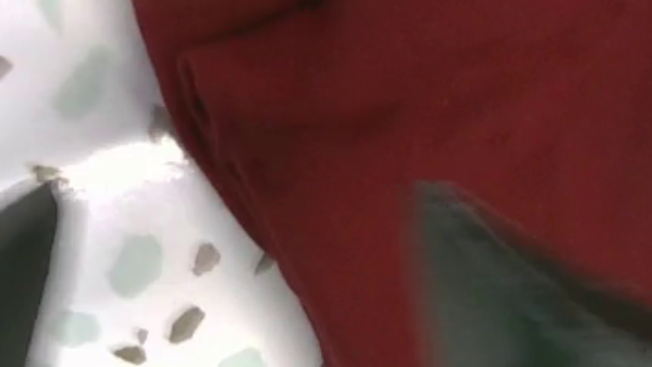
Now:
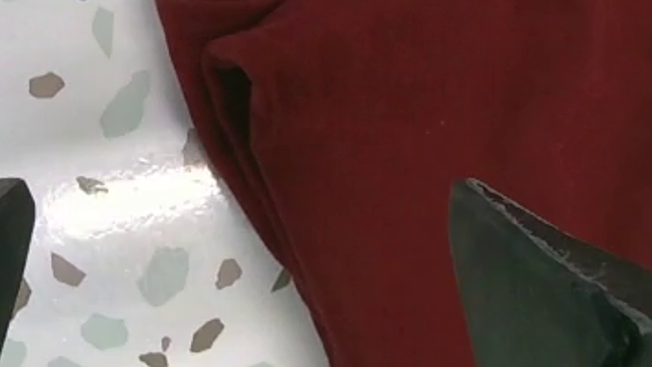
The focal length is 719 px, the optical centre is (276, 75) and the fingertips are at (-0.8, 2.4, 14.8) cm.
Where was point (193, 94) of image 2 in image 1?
[165, 76]
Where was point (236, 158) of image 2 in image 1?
[210, 151]
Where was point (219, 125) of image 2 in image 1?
[191, 116]
